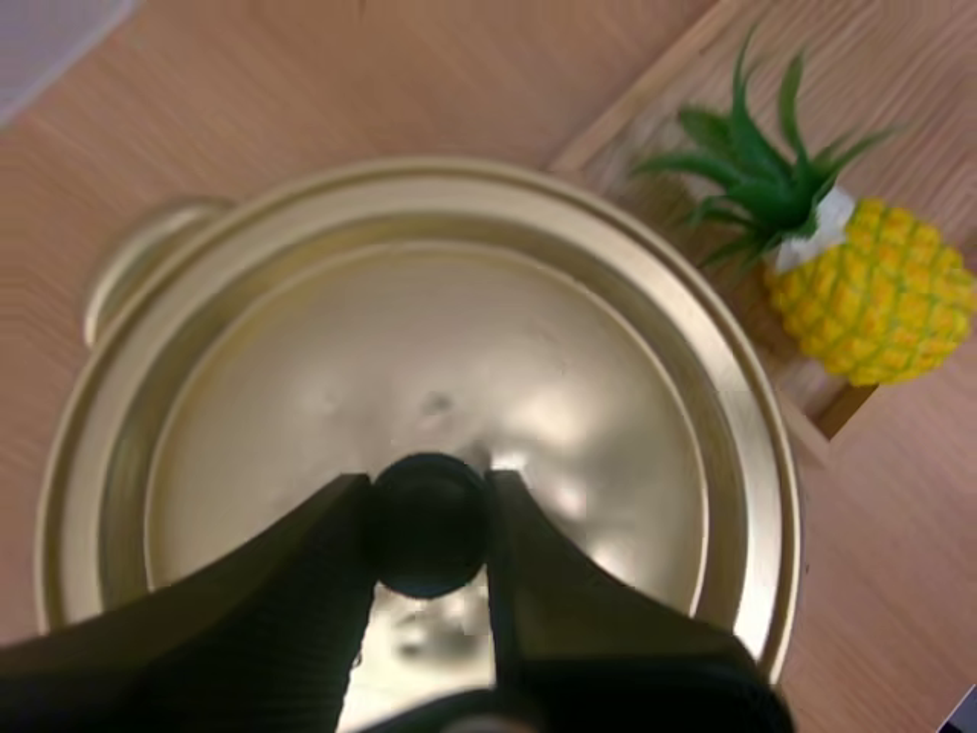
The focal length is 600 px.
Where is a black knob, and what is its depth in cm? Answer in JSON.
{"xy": [429, 523], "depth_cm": 12.1}
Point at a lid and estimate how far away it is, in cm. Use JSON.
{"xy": [428, 413], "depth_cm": 15.6}
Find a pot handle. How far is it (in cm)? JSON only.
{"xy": [130, 268], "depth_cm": 13.5}
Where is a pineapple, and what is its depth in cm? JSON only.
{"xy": [870, 290], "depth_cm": 19.2}
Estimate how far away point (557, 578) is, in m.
0.075
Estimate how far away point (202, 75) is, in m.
0.222
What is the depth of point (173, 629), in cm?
6.3
